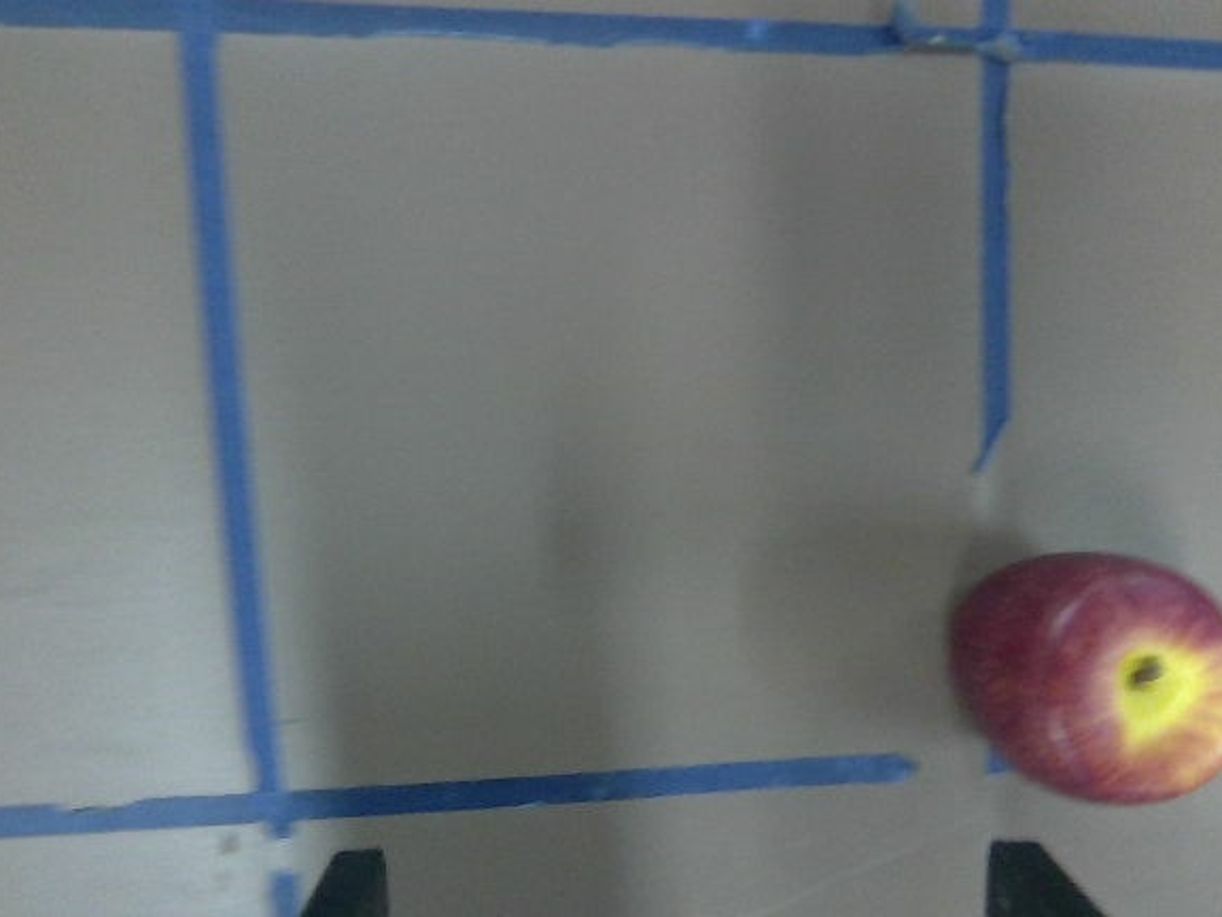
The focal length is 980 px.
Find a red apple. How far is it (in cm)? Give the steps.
Location: (1100, 669)
Edges: (1102, 555), (1102, 801)
Span in the image = 801 - 555 = 246 px
Real span: about 7.6 cm
Distance = focal length * real span / span in the image = 980 * 7.6 / 246 = 30.3 cm
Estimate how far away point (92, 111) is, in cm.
29.6
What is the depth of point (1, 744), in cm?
31.7
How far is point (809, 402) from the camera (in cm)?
32.3
